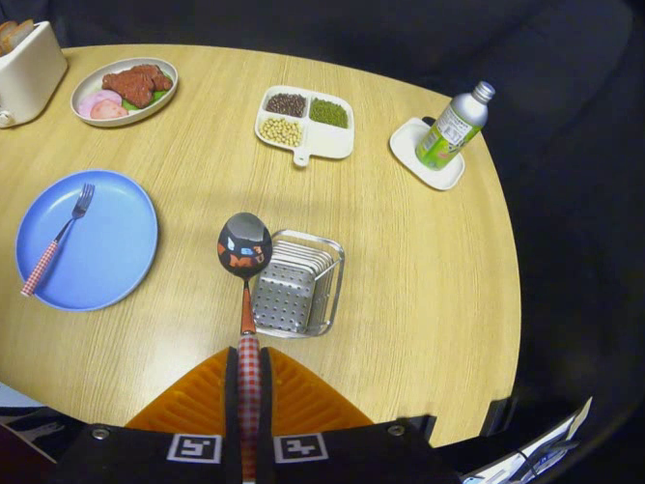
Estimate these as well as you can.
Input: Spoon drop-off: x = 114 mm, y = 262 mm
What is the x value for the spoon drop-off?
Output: The x value for the spoon drop-off is 114 mm.
Input: Guess how far the blue plate seen at (106, 257) is from the lens. I need it in inches. Tell me briefly.
Output: I'd estimate 12.4 inches.
Input: Along the viewing direction, how far away is the fork seen at (52, 247), in inches? Tell me briefly.
Output: 11.0 inches, roughly.
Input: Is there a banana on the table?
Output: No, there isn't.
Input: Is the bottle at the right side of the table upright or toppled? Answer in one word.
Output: Upright
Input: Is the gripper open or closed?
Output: The gripper is closed around a utensil's checkered handle.
